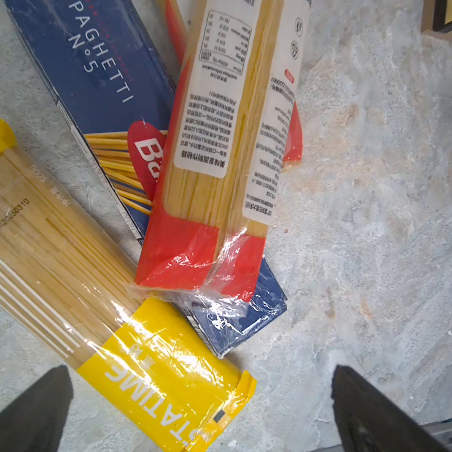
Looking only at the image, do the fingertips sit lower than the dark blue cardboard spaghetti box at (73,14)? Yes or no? yes
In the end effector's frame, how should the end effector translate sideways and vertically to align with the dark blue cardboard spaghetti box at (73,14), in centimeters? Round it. left: 8 centimeters, up: 11 centimeters
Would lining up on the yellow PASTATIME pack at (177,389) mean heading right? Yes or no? no
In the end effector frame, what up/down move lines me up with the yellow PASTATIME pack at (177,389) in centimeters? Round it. down: 12 centimeters
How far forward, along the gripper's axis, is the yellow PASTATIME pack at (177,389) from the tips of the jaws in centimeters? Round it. approx. 7 centimeters
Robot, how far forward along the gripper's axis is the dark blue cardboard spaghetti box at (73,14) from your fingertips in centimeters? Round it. approx. 14 centimeters
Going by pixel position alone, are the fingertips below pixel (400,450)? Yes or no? no
